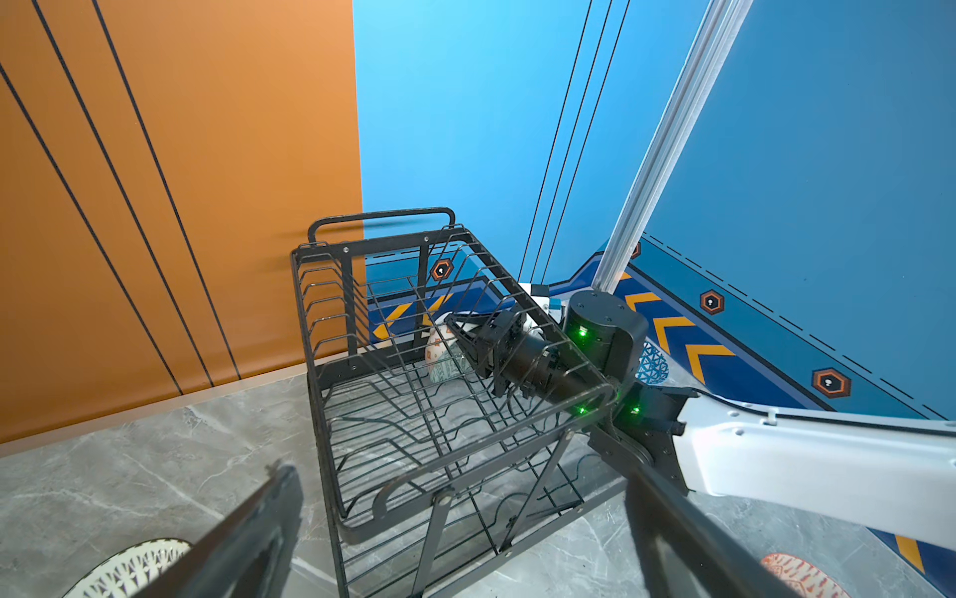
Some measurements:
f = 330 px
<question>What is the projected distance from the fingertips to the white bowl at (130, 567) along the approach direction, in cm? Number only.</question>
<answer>10.6</answer>
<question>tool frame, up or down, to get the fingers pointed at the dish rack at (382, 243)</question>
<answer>down</answer>
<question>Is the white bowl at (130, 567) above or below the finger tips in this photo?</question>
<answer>below</answer>
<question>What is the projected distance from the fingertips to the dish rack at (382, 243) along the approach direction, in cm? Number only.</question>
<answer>31.2</answer>
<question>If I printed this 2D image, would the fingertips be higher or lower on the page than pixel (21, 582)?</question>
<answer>higher</answer>
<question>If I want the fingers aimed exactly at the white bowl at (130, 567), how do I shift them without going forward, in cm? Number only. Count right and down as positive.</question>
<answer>(-29.7, 25.0)</answer>
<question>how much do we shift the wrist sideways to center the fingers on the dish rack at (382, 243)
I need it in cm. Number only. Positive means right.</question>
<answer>-9.3</answer>
